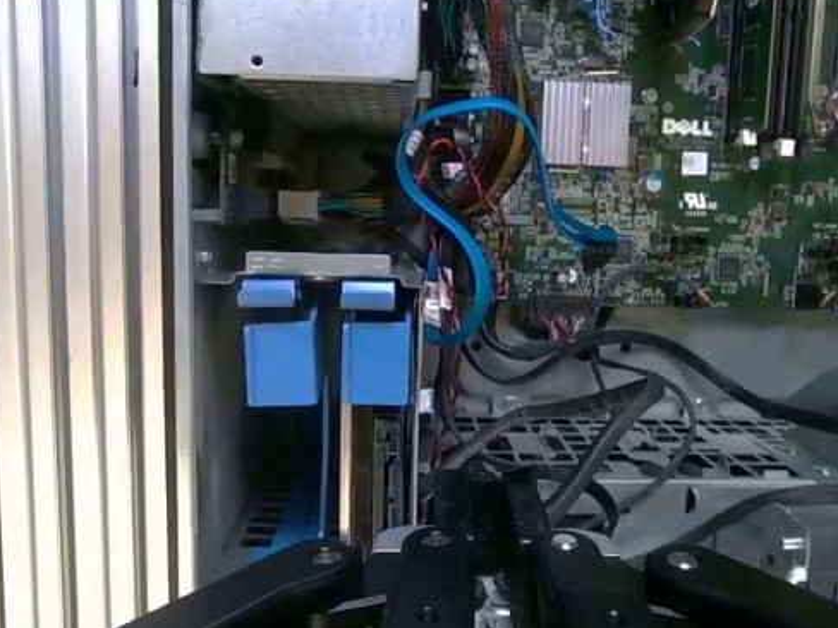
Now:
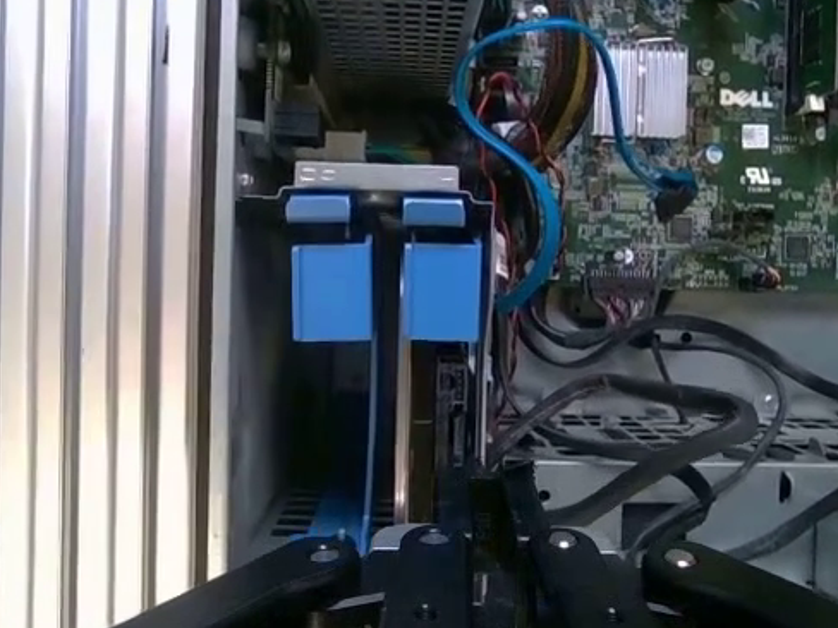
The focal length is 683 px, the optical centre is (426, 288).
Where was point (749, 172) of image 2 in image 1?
[687, 197]
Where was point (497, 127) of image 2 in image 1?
[446, 171]
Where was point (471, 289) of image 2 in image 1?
[401, 360]
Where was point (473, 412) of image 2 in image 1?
[408, 454]
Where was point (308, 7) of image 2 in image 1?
[257, 95]
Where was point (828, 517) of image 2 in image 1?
[724, 528]
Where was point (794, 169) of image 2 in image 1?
[729, 194]
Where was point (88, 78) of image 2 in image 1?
[62, 105]
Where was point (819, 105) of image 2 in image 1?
[752, 139]
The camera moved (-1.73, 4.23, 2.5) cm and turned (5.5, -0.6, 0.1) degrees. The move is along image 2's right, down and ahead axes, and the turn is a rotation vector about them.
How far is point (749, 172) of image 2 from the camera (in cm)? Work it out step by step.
Same point in image 1: (687, 197)
Lens distortion: small
Without the rotation = (687, 197) rotated by (-5.5, 0.6, -0.1) degrees = (693, 262)
Shift in y = 262 − 172 = 90 px
Pixels from centre = 262 − 288 = -26 px
Depth = (focal length × move down − pixels from centre × move ahead) ÷ shift = (683 × 4.23 − (-26) × 2.5) ÷ 90 = (2889.09 − (-65)) ÷ 90 = 2954.09 ÷ 90 = 32.8 cm
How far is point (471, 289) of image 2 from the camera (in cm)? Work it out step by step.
Same point in image 1: (401, 360)
Lens distortion: small
Without the rotation = (401, 360) rotated by (-5.5, 0.6, -0.1) degrees = (408, 427)
Shift in y = 427 − 289 = 138 px
Pixels from centre = 427 − 288 = 139 px
Depth = (focal length × move down − pixels from centre × move ahead) ÷ shift = (683 × 4.23 − 139 × 2.5) ÷ 138 = (2889.09 − 347.5) ÷ 138 = 2541.59 ÷ 138 = 18.4 cm
